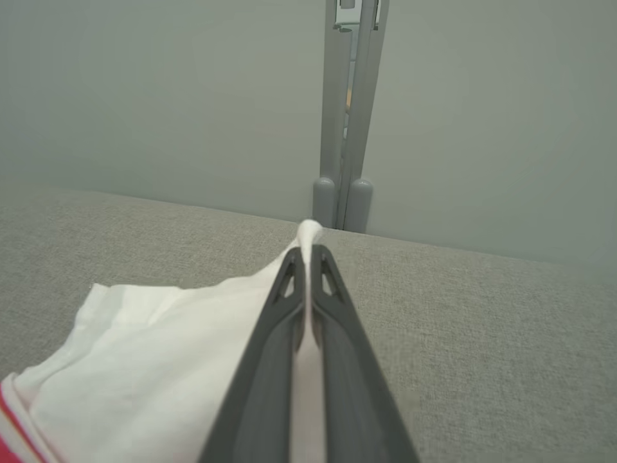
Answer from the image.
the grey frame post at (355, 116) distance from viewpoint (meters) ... 0.49
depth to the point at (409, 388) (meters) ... 0.18
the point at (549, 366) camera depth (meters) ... 0.20
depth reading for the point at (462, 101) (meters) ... 0.45
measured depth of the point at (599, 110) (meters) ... 0.42
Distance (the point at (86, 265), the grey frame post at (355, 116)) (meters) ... 0.41
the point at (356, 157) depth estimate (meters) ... 0.54
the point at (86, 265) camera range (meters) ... 0.24
